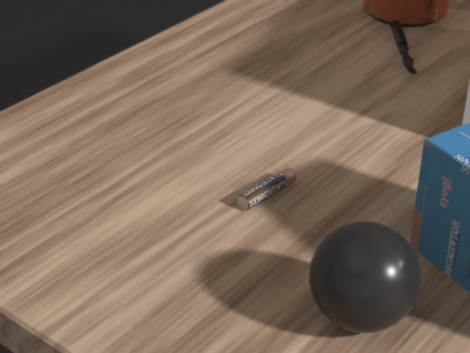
Check whether the distance from the camera to the ball seen at (365, 276) exceeds 19 cm. (yes/no)
yes
Check whether the distance from the camera to the battery seen at (266, 188) exceeds 30 cm. (yes/no)
yes
Check whether the distance from the camera to point (438, 54) exceeds 100 cm. (yes/no)
no
Check whether the distance from the camera to point (390, 240) exceeds 100 cm. (yes/no)
no
Check whether the distance from the camera to point (252, 190) exceeds 20 cm. (yes/no)
yes
Check whether the distance from the camera to point (369, 232) exceeds 20 cm. (yes/no)
yes
